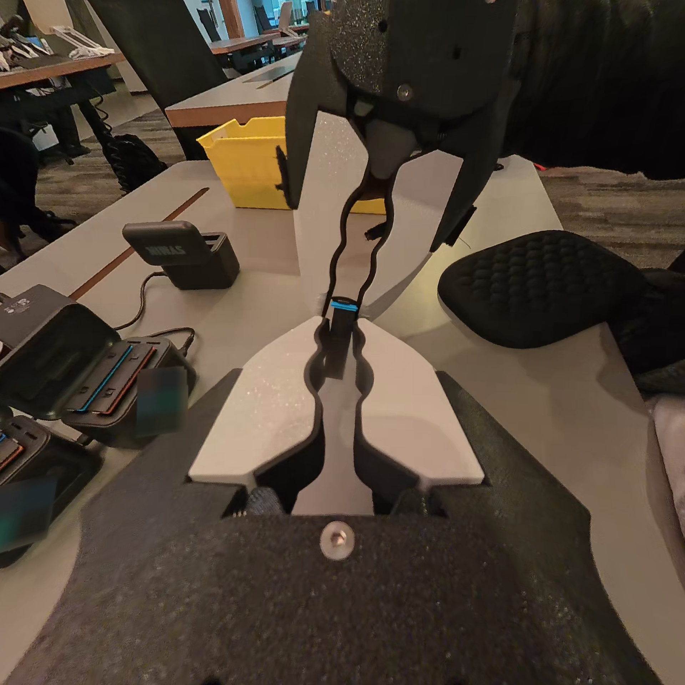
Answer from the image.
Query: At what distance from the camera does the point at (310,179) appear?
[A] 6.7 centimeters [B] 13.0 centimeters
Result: [B] 13.0 centimeters
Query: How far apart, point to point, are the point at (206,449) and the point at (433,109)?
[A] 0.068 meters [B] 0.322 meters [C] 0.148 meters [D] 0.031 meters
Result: [C] 0.148 meters
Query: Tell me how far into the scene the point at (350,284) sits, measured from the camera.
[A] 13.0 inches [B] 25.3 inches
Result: [A] 13.0 inches
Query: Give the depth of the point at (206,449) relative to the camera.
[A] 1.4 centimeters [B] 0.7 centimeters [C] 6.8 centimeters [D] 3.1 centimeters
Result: [C] 6.8 centimeters
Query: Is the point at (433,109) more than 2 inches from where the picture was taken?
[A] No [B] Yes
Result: [B] Yes
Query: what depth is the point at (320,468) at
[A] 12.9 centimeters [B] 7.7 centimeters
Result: [B] 7.7 centimeters
